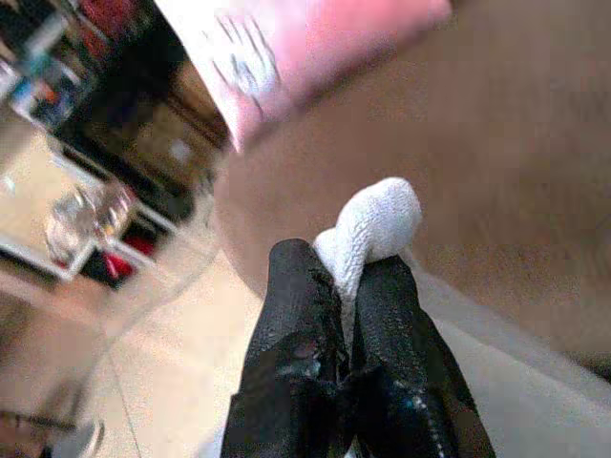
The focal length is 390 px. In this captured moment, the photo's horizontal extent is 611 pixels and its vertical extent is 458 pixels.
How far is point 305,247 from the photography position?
82 millimetres

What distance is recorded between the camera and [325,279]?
7.3 cm

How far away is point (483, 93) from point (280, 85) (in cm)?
21.8

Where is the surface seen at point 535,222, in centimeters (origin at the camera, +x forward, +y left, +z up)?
(19.7, -11.7, 0.1)

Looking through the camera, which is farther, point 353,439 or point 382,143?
point 382,143

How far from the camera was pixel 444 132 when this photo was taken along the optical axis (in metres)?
0.260

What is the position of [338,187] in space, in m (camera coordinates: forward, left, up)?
(0.309, -0.027, 0.030)

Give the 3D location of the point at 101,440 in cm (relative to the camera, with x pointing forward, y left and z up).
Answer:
(119.0, 62.1, -66.0)

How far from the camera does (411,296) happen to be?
70 millimetres

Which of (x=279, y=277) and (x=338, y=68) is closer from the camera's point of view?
(x=279, y=277)

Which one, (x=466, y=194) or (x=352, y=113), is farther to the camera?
(x=352, y=113)

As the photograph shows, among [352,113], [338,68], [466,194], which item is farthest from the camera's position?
[338,68]

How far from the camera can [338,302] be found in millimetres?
71

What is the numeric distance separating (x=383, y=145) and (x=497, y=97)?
83 mm

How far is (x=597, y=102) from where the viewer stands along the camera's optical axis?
0.673 ft

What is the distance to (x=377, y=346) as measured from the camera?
6.2 cm

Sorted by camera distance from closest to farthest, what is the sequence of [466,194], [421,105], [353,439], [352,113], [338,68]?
1. [353,439]
2. [466,194]
3. [421,105]
4. [352,113]
5. [338,68]

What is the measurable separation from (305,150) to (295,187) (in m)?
0.042

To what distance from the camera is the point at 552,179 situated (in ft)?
0.657

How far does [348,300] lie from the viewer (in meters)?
0.072

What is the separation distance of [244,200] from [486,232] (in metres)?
0.277

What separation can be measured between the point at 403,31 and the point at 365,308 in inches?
14.42

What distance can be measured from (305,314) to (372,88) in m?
0.323
